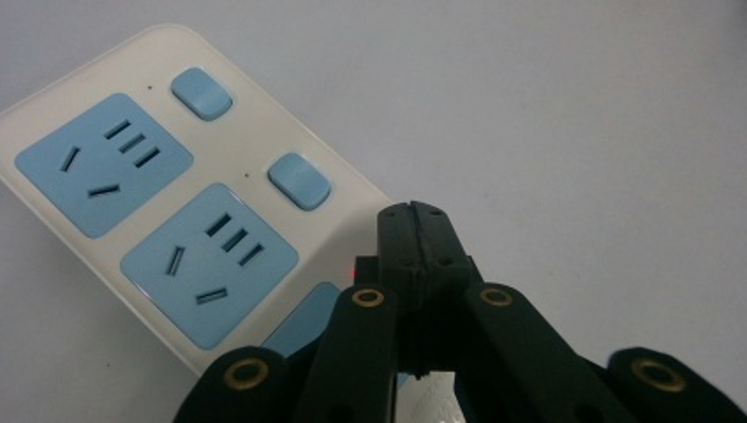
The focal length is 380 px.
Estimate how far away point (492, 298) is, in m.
0.07
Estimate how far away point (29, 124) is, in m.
0.11
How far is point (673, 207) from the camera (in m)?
0.17
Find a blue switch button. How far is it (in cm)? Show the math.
Pixel: (201, 92)
Opposite edges: (188, 107), (214, 80)
Size in pixels = √((214 − 188)² + (107 − 80)²) = 37 px
Real size ≈ 1.2 cm
Depth = focal length × real size / size in pixels = 380 × 1.2 / 37 = 12.3 cm
